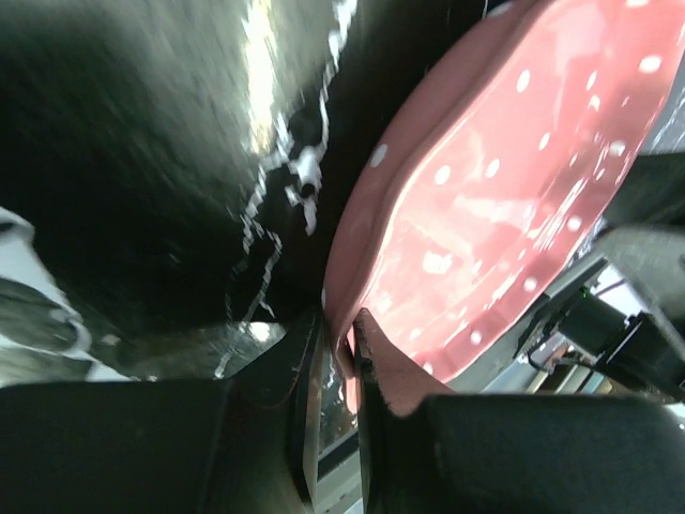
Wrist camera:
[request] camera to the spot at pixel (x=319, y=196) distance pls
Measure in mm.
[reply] 116
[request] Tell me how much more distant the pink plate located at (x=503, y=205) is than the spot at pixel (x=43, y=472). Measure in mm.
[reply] 153
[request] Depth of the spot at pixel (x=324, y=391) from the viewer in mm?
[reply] 198
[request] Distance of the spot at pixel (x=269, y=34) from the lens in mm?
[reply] 80
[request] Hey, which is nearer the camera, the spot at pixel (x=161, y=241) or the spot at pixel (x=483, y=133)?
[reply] spot at pixel (x=161, y=241)
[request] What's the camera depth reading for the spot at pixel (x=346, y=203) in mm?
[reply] 126
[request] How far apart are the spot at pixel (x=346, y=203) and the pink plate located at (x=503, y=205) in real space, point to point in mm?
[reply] 89
